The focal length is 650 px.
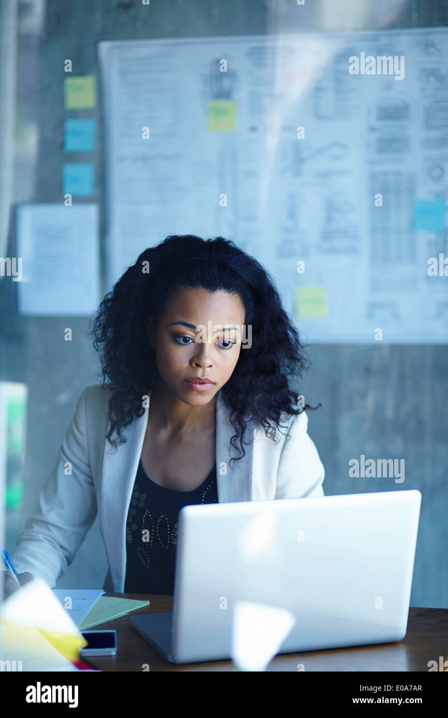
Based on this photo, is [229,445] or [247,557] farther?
[229,445]

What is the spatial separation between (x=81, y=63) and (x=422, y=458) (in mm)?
1820

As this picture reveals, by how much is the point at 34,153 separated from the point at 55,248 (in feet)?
1.13

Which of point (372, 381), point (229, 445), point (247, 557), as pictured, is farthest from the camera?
point (372, 381)

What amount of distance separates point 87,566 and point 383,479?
108 cm

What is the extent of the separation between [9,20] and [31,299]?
991 mm

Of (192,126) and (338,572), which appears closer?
(338,572)

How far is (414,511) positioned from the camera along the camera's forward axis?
0.94 meters

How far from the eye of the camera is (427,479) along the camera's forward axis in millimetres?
2256

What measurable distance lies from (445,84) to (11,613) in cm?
206

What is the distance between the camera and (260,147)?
2.26 metres

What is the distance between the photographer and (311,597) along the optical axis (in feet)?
2.99

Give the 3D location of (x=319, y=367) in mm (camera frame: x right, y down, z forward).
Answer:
(331, 30, 2268)

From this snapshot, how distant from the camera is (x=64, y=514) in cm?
153

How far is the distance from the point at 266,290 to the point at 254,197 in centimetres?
71

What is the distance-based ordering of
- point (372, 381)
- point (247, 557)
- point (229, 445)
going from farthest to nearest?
1. point (372, 381)
2. point (229, 445)
3. point (247, 557)

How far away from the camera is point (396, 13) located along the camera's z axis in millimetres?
2178

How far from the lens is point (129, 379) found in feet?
5.50

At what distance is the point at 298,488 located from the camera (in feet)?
5.09

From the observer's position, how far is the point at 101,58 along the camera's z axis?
2285 millimetres

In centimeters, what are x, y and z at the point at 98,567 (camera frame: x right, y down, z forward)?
(-44, 74, 232)

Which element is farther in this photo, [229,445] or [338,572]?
[229,445]

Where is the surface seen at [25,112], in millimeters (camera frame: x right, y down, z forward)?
(-704, -874, 2322)
